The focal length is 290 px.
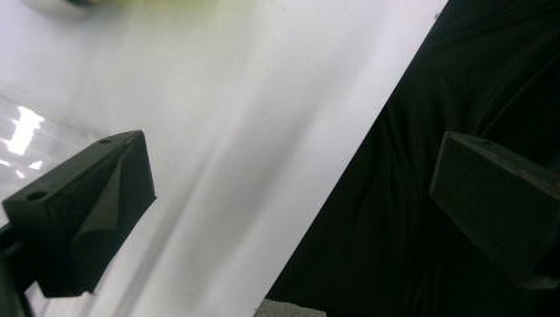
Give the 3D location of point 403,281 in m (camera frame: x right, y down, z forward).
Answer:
(0.106, 0.106, 0.245)

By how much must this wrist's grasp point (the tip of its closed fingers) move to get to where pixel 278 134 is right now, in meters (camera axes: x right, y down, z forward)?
(-0.006, -0.008, 0.044)

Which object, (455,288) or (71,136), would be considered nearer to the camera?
(71,136)

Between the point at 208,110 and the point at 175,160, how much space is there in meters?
0.031

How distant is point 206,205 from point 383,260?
0.540 feet

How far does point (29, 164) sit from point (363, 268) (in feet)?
0.773

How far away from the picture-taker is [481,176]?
2.92 inches

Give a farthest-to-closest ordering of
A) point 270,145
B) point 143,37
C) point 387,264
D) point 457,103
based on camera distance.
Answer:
1. point 387,264
2. point 457,103
3. point 270,145
4. point 143,37

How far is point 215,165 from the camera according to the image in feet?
0.496

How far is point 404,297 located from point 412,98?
6.70 inches

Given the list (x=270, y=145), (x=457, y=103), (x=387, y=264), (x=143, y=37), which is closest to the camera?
(x=143, y=37)

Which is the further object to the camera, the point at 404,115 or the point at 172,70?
the point at 404,115

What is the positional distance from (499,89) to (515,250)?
19.8cm

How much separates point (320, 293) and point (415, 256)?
8.7cm

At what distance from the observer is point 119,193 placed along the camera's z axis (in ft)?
0.236

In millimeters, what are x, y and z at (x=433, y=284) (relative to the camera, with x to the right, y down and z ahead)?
(128, 105, 237)

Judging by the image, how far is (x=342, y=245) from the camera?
23.3cm

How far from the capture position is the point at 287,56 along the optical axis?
14.0 cm

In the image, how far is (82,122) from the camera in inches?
5.28

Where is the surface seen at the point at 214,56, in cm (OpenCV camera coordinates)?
(-3.1, -4.8, 13.5)

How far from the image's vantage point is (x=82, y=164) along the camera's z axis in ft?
0.211

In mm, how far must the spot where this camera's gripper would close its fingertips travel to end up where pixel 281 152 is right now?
47

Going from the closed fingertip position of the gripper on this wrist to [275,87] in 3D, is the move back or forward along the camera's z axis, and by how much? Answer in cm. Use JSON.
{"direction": "forward", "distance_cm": 3.6}

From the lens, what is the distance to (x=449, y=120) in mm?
217

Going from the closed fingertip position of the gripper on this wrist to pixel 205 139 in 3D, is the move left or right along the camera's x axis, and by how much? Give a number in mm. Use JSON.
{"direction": "left", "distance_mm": 43}

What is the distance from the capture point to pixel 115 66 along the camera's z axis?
129mm

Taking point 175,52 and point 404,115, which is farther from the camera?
point 404,115
